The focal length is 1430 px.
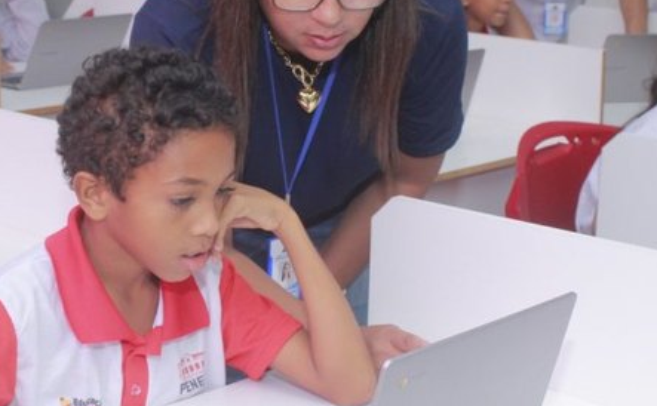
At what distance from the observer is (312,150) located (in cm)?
207

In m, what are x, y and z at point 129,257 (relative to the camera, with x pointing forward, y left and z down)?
(1.77, 0.25, 0.07)

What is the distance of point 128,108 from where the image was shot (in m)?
1.68

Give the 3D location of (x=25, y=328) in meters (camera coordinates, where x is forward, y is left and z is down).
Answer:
(1.68, 0.35, 0.15)

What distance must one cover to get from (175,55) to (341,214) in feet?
1.94

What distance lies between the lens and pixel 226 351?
1.88m

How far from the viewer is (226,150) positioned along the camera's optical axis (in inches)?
67.3

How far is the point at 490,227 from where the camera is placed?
1.94 metres

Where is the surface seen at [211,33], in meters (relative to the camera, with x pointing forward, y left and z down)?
(1.91, 0.16, -0.23)

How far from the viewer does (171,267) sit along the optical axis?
1.68 meters

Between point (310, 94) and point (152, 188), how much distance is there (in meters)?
0.42

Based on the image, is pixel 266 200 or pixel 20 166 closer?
pixel 266 200

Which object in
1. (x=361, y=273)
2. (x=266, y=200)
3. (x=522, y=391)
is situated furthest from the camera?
(x=361, y=273)

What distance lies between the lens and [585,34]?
4.76m

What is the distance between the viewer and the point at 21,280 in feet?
5.59

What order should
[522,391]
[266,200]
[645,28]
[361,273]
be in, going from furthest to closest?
[645,28] > [361,273] > [266,200] > [522,391]

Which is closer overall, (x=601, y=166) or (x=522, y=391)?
(x=522, y=391)

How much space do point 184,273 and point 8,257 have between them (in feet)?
2.88

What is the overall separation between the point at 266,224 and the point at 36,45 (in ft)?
8.09

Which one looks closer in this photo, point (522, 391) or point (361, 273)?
point (522, 391)

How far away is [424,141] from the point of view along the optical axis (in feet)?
7.11

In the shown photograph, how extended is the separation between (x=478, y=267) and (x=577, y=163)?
3.96ft

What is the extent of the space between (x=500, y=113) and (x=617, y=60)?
46cm
